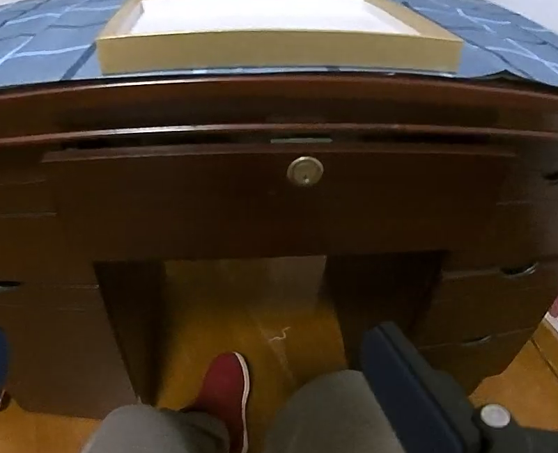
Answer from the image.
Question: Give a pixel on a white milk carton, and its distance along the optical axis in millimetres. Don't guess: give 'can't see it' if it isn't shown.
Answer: can't see it

Question: how far away is the spot at (354,129) from the camera in this shot
(Unit: millimetres) A rough figure will do.
Answer: 361 mm or so.

Question: Can you tell how far the tabletop @ (231,108) is from the camera, in millimetres? A rough figure will do. Don't guess: give 'can't see it' if it isn't shown.
Answer: I'd say 332 mm.

Question: How far is the spot at (278,51) from me, looking through this camera, in millimetres? A rough figure will do.
Answer: The spot at (278,51) sits about 306 mm away.

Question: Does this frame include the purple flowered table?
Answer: No

Question: Give a pixel on a round lock, and its distance along the optical axis in millimetres. Don't guess: give 'can't see it' if it isn't shown.
Answer: (305,171), 356 mm

